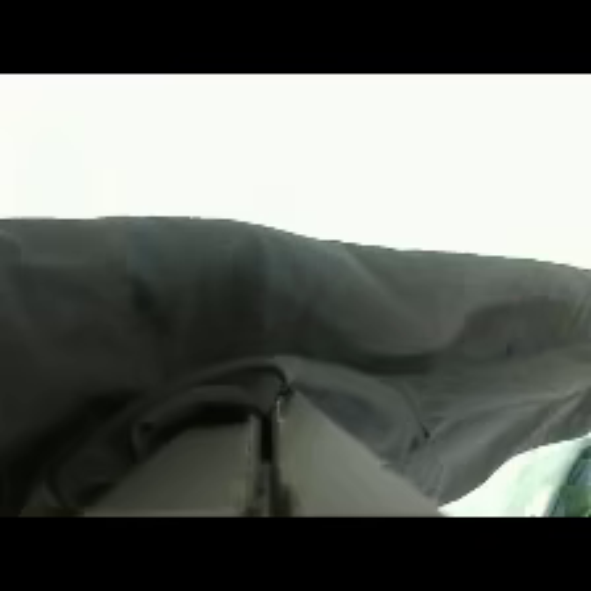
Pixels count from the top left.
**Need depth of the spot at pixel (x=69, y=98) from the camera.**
The spot at pixel (x=69, y=98) sits about 6.2 inches away.

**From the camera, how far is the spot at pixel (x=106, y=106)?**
Its depth is about 6.5 inches.

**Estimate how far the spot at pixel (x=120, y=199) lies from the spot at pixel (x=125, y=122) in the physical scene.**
roughly 0.8 inches

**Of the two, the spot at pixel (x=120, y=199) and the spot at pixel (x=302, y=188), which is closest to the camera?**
The spot at pixel (x=120, y=199) is closest.

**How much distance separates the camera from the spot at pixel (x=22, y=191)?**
It's roughly 6.2 inches from the lens.

